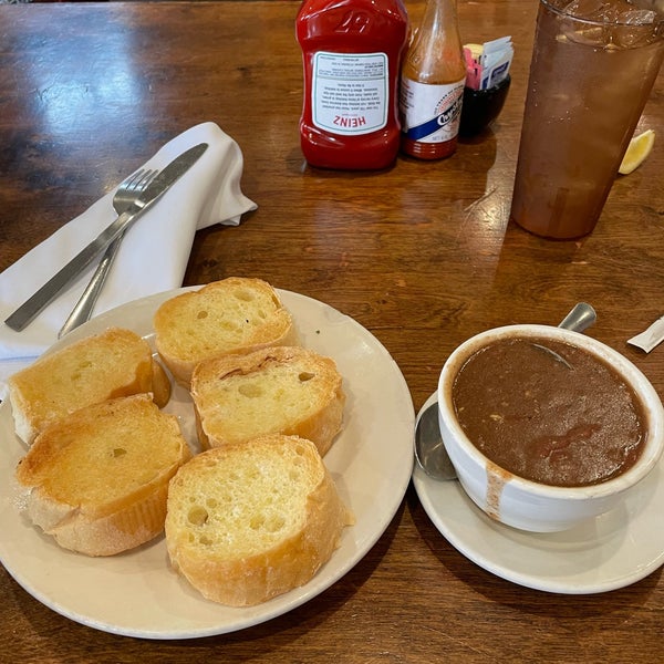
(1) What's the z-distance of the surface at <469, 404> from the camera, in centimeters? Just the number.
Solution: 58.7
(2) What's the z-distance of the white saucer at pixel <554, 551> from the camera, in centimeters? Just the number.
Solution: 58.4
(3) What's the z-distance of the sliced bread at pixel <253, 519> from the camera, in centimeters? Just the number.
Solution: 58.6
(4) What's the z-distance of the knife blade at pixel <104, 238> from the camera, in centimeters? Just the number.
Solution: 80.4
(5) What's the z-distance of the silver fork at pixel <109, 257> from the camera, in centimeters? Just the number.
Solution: 79.7
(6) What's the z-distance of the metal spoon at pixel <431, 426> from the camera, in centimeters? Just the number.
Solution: 63.7
